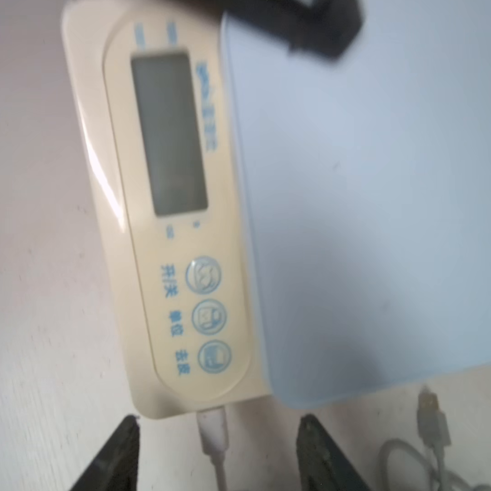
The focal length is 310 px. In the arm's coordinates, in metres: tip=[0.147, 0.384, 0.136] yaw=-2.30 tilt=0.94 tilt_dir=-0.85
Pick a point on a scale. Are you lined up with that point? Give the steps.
Scale: at (341, 214)
Going straight down, the gripper lands at: (188, 425)
Error right in the image ≈ 0.036 m
Error up in the image ≈ 0.060 m
Image right, in the arm's axes = (cos(yaw), sin(yaw)) = (cos(-2.30), sin(-2.30)) = (-0.666, -0.746)
Image up, in the arm's axes = (-sin(yaw), cos(yaw)) = (0.746, -0.666)
Move = error right × image right + error up × image up = 0.036 × (-0.666, -0.746) + 0.060 × (0.746, -0.666) = (0.021, -0.067) m
New position = tip + move = (0.147, 0.384) + (0.021, -0.067) = (0.168, 0.317) m
Distance to move = √(0.021² + (-0.067)²) = 0.070 m
Lined up (within 0.02 m)? 0.070 ≥ 0.02, so no
